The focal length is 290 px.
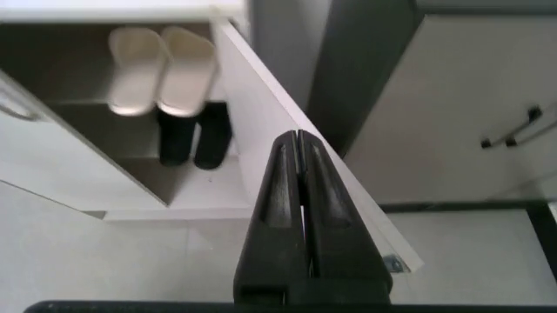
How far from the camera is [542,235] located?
3.571 ft

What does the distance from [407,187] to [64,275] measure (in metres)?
1.151

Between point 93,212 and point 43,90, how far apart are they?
1.991 feet

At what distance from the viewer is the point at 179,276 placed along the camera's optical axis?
988 mm

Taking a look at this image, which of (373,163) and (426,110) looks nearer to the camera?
(426,110)

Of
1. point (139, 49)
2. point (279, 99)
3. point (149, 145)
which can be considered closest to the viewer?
point (279, 99)

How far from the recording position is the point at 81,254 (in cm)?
99.5

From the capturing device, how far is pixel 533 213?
43.94 inches

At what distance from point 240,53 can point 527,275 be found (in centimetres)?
133.2

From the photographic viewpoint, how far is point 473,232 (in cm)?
107.9

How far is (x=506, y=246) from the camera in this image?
3.492 feet

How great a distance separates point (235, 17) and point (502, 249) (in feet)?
4.201

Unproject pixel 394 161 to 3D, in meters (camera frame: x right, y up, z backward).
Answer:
(0.248, -0.014, -0.602)

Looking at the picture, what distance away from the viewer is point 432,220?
1.091 m

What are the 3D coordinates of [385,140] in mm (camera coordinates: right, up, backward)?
(193, 25, -512)

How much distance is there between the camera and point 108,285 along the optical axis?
968 millimetres

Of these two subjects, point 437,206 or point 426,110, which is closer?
point 426,110

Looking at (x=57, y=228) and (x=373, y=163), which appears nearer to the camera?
(x=373, y=163)

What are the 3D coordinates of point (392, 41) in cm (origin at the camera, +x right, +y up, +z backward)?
(13.0, 12.8, -32.2)

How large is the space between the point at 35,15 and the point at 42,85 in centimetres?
29.9

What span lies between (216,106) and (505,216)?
3.848 feet

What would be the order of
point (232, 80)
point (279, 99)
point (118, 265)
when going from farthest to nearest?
point (118, 265), point (232, 80), point (279, 99)

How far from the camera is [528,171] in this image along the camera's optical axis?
0.725 metres
